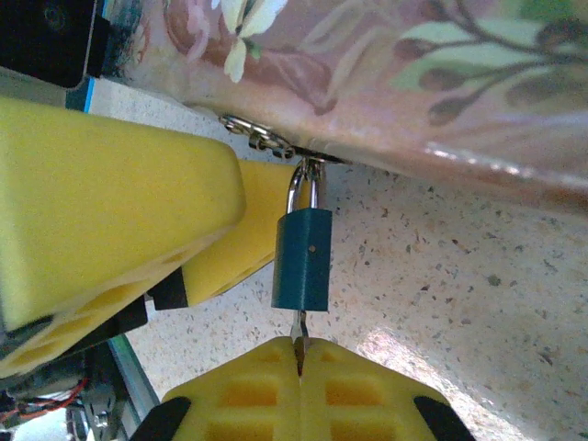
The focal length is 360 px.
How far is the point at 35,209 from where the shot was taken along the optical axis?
1.94 inches

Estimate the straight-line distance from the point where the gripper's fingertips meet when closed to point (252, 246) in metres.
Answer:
0.04

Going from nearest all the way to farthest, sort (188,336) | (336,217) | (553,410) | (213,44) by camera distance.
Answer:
(213,44) → (553,410) → (336,217) → (188,336)

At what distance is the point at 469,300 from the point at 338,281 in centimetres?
5.5

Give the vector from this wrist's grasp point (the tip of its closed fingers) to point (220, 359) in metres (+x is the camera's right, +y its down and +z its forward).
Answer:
(-0.046, 0.047, 0.122)

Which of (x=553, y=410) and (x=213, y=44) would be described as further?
(x=553, y=410)

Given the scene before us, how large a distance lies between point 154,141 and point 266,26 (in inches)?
1.15

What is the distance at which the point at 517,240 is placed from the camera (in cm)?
10.8

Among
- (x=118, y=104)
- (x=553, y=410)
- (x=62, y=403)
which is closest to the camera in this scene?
(x=553, y=410)

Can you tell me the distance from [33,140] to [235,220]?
3.2 centimetres

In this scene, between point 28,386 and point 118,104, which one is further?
point 118,104

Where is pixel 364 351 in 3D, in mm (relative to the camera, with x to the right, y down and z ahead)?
(28, 51, 143)

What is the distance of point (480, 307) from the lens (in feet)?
0.37

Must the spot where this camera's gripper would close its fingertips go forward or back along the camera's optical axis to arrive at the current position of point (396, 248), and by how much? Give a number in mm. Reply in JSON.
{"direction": "forward", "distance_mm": 44}

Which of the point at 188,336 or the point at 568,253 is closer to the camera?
the point at 568,253

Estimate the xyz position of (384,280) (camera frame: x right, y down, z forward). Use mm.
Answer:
(35, 22, 140)

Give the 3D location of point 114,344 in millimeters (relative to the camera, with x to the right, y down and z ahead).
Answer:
(-176, 118, 348)

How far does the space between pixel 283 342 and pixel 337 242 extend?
78 millimetres

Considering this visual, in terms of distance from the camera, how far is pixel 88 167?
0.05 metres

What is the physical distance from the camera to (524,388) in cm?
10.3

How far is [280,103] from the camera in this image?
60 millimetres

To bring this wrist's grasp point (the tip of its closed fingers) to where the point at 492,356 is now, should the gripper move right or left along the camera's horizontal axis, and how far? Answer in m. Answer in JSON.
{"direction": "right", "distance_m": 0.059}

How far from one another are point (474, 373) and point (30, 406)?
1.280 feet

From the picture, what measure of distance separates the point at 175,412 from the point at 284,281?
3.7cm

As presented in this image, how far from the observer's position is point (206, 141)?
0.206ft

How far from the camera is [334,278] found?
0.16 metres

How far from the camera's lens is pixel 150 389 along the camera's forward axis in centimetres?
28.4
